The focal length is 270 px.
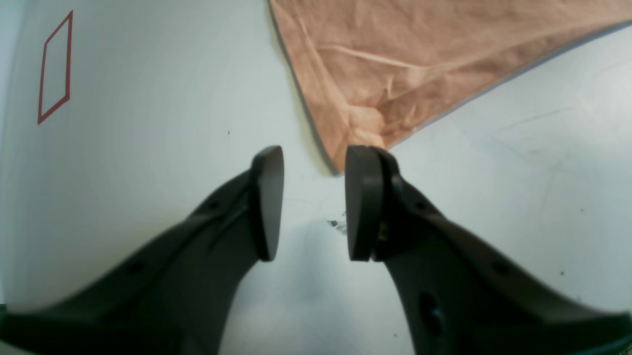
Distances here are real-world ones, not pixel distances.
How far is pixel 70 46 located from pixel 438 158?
20.48 inches

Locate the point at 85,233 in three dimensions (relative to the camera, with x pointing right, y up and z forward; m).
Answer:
(-0.263, -0.059, 0.297)

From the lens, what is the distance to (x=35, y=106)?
0.40m

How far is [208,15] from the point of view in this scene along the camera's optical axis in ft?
0.86

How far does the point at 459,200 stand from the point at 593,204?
57 mm

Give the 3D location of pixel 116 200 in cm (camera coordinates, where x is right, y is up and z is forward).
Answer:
(-21.8, -2.2, 28.3)

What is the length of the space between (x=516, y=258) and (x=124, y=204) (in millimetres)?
334

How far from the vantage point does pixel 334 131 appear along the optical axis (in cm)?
17.9

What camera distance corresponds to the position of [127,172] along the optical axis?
28.2 centimetres

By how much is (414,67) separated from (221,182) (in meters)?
0.17

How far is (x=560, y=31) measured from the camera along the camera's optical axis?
0.451ft

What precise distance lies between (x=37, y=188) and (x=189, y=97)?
29.2cm

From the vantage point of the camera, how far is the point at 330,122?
0.595 ft

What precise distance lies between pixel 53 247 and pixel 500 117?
1.551 feet

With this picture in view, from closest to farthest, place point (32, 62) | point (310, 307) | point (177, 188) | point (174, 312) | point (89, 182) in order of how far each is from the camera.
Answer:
point (174, 312)
point (310, 307)
point (177, 188)
point (89, 182)
point (32, 62)

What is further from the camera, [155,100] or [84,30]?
[84,30]

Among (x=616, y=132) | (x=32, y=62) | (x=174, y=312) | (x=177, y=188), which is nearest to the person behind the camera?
(x=174, y=312)

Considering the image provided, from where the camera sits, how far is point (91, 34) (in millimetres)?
362

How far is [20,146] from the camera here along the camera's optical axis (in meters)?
0.40

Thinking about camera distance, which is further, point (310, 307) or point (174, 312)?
point (310, 307)

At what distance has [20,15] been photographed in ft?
1.62

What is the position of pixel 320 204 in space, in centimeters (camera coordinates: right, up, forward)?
(-0.1, -1.6, 18.0)
